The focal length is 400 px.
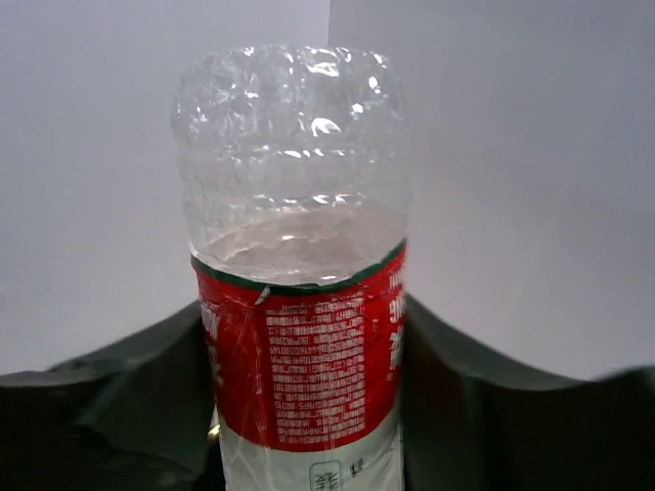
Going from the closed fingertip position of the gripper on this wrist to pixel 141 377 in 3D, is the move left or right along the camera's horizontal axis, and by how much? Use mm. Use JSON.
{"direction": "left", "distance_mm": 30}

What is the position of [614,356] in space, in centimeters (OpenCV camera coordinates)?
(33.4, 12.2, 46.2)

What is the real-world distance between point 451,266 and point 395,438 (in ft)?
1.709

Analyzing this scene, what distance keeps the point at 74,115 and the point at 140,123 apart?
0.240 ft

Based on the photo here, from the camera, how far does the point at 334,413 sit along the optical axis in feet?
0.314

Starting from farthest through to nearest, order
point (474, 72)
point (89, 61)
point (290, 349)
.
point (474, 72)
point (89, 61)
point (290, 349)

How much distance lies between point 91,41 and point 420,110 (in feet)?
1.333

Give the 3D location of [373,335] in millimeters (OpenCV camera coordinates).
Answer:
(11, 20, 96)

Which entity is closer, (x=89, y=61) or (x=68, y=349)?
(x=89, y=61)

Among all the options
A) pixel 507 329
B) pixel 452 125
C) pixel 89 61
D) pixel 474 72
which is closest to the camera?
pixel 89 61

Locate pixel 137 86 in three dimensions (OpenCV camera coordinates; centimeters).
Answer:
(-22.9, -19.9, 47.9)

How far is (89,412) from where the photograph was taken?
0.202ft

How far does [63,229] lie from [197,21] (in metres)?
0.308

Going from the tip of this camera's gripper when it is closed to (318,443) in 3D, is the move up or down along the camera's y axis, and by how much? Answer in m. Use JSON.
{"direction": "down", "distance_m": 0.030}

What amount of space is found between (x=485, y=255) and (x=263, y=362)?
51.6 cm

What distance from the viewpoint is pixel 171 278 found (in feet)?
2.106

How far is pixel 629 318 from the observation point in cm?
43.6

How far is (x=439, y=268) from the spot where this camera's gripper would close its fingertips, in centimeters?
50.5

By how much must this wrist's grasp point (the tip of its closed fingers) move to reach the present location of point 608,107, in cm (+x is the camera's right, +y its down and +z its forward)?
(28.4, -15.9, 24.2)

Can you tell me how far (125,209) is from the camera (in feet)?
1.770

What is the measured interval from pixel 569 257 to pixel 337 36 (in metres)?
0.464

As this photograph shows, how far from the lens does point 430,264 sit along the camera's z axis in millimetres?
633

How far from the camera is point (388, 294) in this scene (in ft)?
0.320

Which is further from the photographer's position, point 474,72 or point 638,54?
point 474,72

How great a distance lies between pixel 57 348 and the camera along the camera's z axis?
571 mm

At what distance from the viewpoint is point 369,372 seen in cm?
9.8

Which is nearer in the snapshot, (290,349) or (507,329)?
(290,349)
